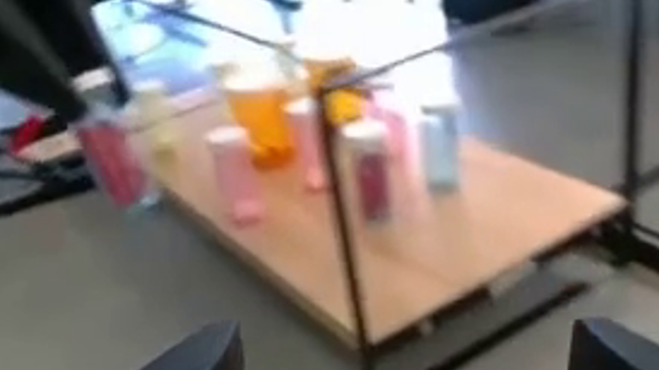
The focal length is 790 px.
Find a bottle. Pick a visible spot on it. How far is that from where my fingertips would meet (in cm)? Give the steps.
Where the fingertips would meet: at (428, 362), depth: about 10.9 cm
Bottle: at (364, 135), depth: about 46.2 cm
Ahead = object depth - fingertip depth = 46.2 - 10.9 = 35.3 cm
Right of the fingertips: about -0.4 cm
Down from the fingertips: about -7.3 cm
Straight-line distance = sqrt(ahead^2 + right^2 + down^2) = sqrt(35.3^2 + (-0.4)^2 + (-7.3)^2) = 36.0 cm
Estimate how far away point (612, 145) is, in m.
2.513
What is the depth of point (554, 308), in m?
0.465
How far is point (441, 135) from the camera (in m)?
0.499
